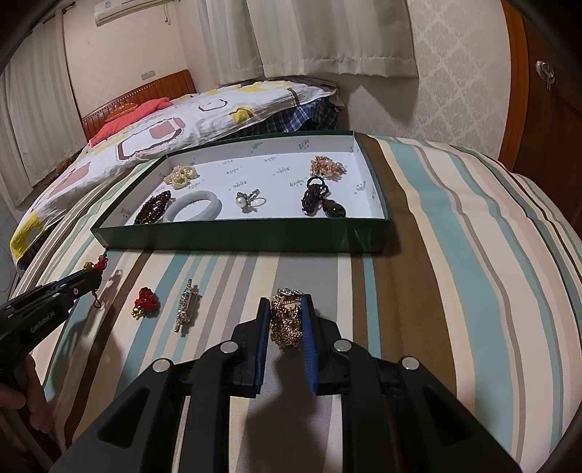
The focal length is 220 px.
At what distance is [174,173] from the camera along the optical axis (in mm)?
315

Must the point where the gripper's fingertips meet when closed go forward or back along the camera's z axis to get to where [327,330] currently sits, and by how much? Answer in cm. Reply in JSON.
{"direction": "back", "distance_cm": 4.3}

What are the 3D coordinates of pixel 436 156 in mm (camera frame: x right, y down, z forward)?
(242, -147, 269)

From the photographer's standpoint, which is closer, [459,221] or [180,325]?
[180,325]

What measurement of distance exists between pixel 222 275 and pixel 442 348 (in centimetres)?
16.8

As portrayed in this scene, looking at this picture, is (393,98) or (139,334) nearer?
(139,334)

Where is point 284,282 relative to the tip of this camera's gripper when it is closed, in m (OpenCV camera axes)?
(0.000, -0.013, 0.031)

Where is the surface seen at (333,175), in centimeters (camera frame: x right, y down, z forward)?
(6.0, -9.0, 25.7)

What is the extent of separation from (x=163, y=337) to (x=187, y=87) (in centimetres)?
287.3

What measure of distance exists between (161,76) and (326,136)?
2.749 meters

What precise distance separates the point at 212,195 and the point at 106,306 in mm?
170

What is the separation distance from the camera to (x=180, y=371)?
0.209ft

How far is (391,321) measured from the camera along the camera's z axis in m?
0.126

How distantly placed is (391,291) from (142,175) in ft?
1.214

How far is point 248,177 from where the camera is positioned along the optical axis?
28.2 cm

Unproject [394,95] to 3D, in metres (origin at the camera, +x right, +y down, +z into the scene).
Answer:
(0.413, -0.572, 0.605)

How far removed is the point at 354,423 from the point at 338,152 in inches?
12.94

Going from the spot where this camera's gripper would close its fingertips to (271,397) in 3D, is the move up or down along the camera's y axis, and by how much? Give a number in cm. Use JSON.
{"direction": "down", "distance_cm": 4.7}

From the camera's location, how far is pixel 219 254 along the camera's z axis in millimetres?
189

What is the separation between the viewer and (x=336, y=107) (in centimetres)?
84.1

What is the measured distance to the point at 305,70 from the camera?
2.317 ft

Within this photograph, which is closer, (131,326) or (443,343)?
(443,343)

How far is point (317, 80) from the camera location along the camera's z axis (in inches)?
31.83

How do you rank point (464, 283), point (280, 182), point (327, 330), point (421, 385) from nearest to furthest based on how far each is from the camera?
point (421, 385)
point (327, 330)
point (464, 283)
point (280, 182)

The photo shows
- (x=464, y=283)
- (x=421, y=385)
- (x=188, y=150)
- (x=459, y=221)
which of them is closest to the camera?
(x=421, y=385)

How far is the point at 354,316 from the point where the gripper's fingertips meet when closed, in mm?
45

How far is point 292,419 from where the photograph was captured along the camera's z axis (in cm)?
9.4
